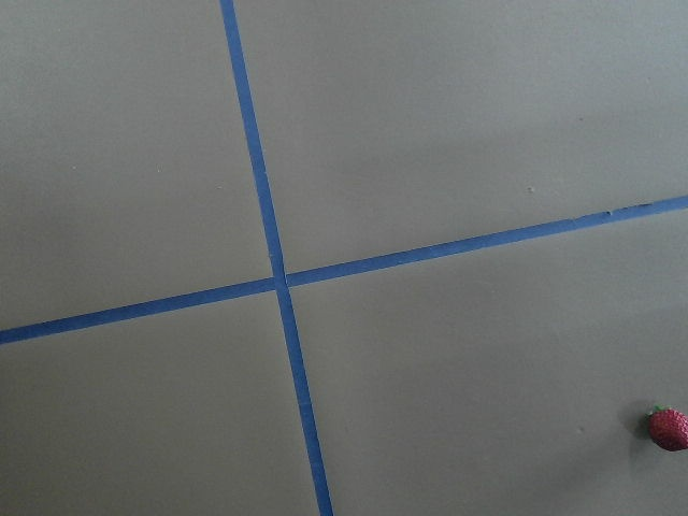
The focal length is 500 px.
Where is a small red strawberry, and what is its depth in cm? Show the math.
Pixel: (668, 421)
Edge pixels: (668, 407), (668, 449)
Size in the image = 449 - 407 = 42 px
Actual size ~ 3.0 cm
Depth = focal length * actual size / size in the image = 500 * 3.0 / 42 = 35.7 cm
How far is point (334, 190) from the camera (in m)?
0.383
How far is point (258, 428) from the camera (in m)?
0.370
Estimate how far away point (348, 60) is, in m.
0.388
